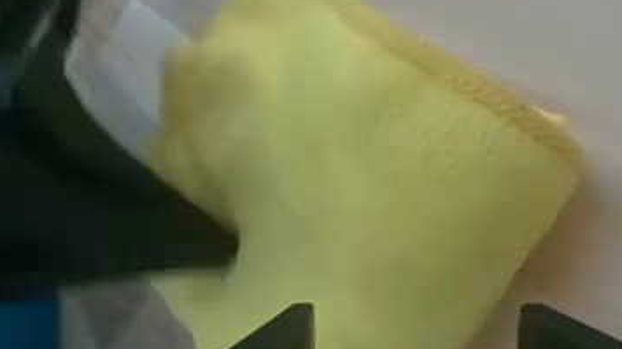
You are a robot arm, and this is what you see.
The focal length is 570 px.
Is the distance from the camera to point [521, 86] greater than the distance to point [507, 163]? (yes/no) Yes.
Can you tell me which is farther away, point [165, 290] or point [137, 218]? Point [165, 290].
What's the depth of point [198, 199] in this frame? About 7.3 inches.
